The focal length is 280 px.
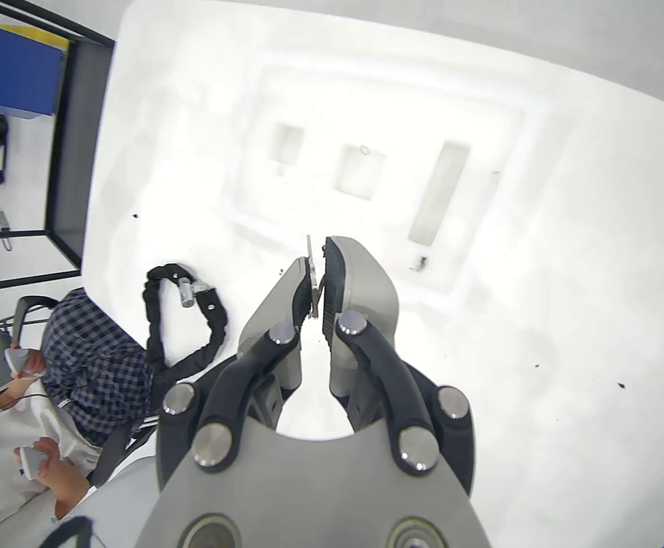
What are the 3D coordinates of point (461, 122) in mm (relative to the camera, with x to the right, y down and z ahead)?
(120, -140, 242)

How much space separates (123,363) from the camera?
2.322 ft

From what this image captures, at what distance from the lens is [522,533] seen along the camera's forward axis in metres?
0.310

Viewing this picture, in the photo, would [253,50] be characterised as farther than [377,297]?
Yes

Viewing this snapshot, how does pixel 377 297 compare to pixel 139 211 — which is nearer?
pixel 377 297

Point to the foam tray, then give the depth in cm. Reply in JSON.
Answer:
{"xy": [499, 138], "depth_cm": 23.2}

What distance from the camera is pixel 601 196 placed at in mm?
231

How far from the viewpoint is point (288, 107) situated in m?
0.313

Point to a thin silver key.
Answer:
[311,264]

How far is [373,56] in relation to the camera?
26.8 centimetres

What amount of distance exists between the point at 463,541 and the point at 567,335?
0.300 meters

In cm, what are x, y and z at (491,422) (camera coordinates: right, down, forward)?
(17.7, 16.7, 30.4)

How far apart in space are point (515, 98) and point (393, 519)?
0.992ft

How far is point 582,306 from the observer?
0.253 meters

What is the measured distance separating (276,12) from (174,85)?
0.199 metres

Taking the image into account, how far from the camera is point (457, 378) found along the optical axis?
12.22 inches

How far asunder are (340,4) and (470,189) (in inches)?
42.70

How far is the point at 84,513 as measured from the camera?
35.7cm

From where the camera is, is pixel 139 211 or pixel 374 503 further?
pixel 139 211
